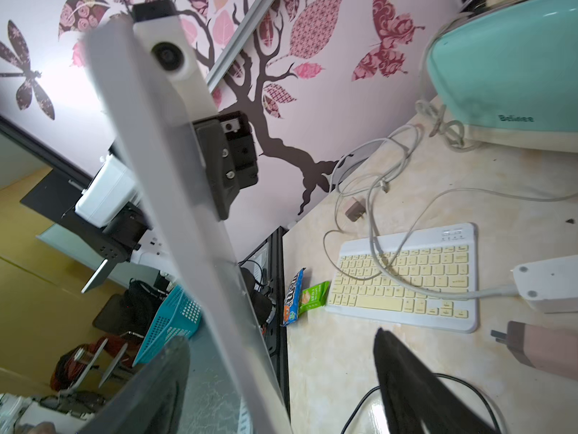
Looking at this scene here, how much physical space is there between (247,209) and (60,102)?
0.59 metres

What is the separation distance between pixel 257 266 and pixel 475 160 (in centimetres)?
63.3

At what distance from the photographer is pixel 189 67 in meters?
0.18

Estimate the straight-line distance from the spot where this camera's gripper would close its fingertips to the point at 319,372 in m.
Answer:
0.39

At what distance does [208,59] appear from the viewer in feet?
1.97

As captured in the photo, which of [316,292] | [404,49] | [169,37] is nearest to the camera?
[169,37]

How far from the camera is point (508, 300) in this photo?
29.7cm

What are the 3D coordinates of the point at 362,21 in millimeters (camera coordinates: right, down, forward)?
(177, -443, 583)

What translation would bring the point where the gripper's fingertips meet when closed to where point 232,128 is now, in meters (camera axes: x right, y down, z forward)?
(-0.052, -0.128, 0.137)

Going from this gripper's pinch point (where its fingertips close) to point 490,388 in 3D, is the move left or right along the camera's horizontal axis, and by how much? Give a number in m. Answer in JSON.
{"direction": "right", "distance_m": 0.212}

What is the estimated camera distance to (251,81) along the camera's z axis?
2.082ft

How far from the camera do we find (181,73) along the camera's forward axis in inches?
6.90

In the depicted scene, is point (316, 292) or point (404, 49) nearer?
point (316, 292)

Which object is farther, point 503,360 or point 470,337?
point 470,337

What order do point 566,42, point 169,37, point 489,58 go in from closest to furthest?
point 169,37 → point 566,42 → point 489,58

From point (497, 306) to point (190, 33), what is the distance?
2.491 ft

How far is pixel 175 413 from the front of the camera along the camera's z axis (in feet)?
0.29

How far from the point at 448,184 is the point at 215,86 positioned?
565mm

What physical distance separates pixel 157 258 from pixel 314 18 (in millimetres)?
617

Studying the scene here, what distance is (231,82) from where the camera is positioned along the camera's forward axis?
63.3 cm

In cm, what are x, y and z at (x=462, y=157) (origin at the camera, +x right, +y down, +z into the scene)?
(31.8, -10.3, 45.7)

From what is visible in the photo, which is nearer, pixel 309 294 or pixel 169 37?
pixel 169 37

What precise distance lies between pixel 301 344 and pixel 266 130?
0.53 metres

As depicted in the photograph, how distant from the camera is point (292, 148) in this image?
0.74 metres

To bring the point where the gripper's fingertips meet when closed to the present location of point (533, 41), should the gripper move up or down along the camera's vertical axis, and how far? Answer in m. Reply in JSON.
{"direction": "up", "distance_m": 0.222}

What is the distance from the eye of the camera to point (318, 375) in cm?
42.5

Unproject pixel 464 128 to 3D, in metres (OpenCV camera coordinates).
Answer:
(0.304, -0.144, 0.432)
